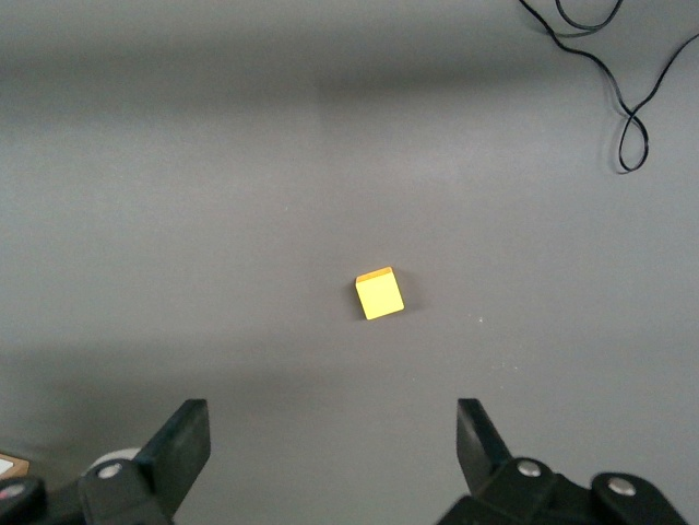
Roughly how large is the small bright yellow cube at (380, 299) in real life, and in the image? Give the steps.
Real size ≈ 5.6 cm
Edges: (372, 273), (386, 314)
Apparent size = √((386 - 372)² + (314 - 273)²) = 43 px
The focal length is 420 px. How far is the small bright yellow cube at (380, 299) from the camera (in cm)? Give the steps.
Depth = focal length × real size / apparent size = 420 × 5.6 / 43 = 54.7 cm
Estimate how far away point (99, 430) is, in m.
0.629
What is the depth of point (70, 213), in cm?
58.6
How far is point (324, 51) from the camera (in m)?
0.550
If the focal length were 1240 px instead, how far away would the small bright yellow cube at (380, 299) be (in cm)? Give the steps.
Depth = focal length × real size / apparent size = 1240 × 5.6 / 43 = 161.5 cm
